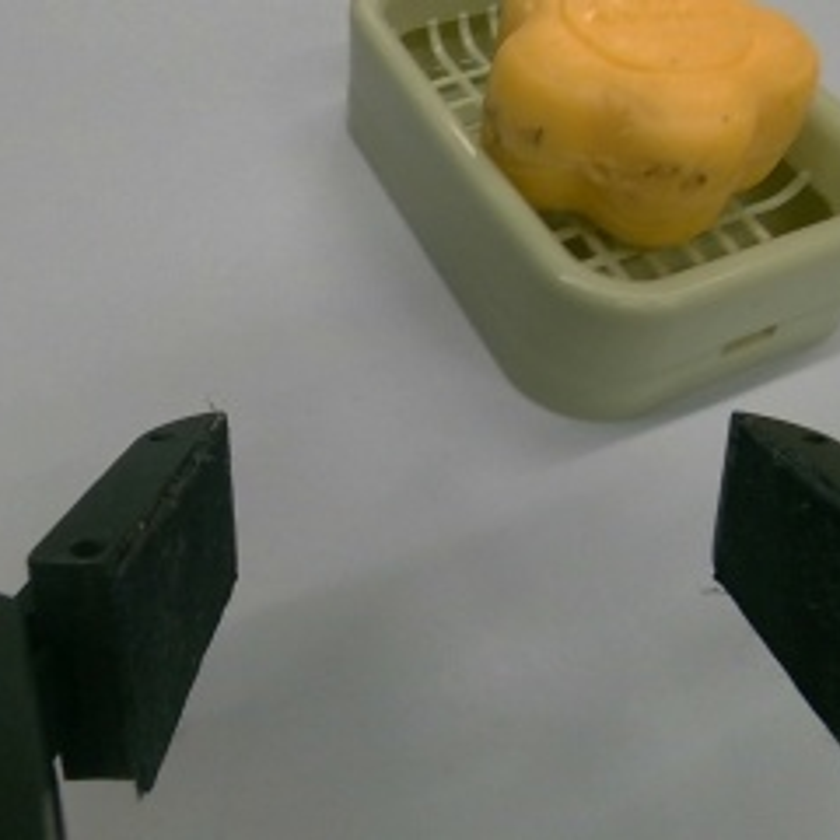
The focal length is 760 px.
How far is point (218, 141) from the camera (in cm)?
20.0
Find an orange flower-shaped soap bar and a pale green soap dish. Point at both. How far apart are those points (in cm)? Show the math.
Orange flower-shaped soap bar: pixel (649, 92), depth ≈ 13.3 cm
Pale green soap dish: pixel (614, 323), depth ≈ 13.4 cm
Gap across the image ≈ 4.1 cm
Depth gap = 13.4 - 13.3 = 0.1 cm
Straight-line distance = √(gap across the image² + depth gap²) = √(4.1² + 0.1²) = 4.1 cm
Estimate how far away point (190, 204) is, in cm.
18.7
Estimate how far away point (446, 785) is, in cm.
11.8
